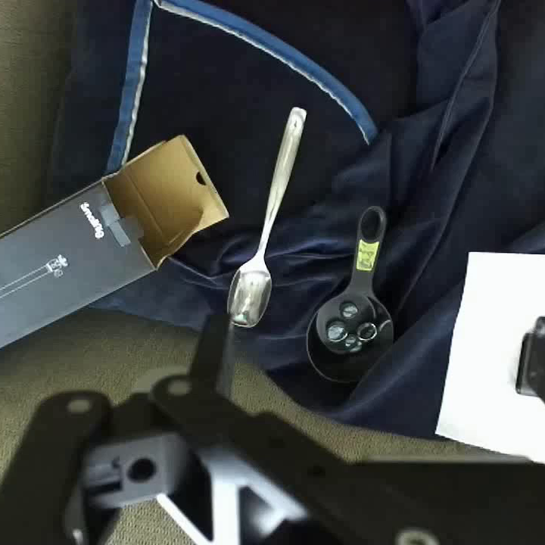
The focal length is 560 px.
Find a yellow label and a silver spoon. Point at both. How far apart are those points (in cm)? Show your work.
Yellow label: at (366, 247), depth ≈ 48.3 cm
Silver spoon: at (249, 296), depth ≈ 51.2 cm
Difference across the image ≈ 11.2 cm
Depth difference = 51.2 − 48.3 = 2.9 cm
Distance = √(difference across the image² + depth difference²) = √(11.2² + 2.9²) = 11.6 cm
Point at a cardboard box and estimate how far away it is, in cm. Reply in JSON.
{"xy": [94, 243], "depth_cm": 46.9}
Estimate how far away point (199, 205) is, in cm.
51.8
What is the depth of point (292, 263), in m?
0.522
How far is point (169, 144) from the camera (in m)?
0.503
